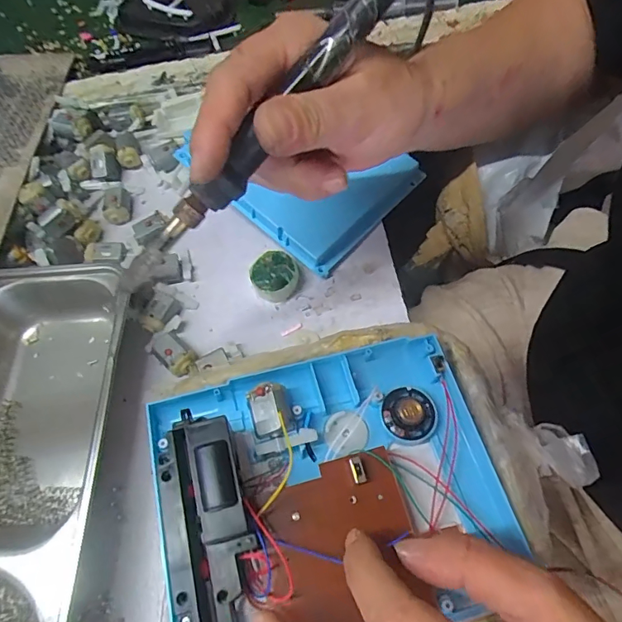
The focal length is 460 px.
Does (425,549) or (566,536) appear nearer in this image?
(425,549)

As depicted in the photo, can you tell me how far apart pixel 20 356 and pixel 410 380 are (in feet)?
0.87

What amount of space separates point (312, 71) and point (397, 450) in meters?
0.19

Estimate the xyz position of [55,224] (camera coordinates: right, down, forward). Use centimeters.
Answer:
(-18.9, -6.4, 34.1)

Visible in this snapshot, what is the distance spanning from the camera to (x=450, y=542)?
0.18 metres

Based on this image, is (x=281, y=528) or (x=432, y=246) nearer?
(x=281, y=528)

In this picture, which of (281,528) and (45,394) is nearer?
(281,528)

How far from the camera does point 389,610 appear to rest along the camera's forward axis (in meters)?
0.16

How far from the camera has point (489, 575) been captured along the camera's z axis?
0.17m

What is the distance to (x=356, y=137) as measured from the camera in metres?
0.21

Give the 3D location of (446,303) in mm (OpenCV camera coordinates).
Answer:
(113, -6, 386)

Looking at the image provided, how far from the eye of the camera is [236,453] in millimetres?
243

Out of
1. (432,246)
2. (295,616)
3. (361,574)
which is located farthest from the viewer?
(432,246)

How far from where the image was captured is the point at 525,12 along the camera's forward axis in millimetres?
310

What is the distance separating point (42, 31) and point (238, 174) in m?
0.45

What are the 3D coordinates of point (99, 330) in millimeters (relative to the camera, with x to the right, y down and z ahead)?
(-147, 13, 321)

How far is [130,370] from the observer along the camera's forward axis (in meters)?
0.31

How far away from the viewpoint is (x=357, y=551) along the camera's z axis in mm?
183

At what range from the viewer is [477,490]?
9.39 inches

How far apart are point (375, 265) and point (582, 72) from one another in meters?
0.19

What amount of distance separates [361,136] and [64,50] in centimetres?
41.8

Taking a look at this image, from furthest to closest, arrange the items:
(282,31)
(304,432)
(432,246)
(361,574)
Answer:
(432,246)
(282,31)
(304,432)
(361,574)

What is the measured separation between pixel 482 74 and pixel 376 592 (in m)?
0.26
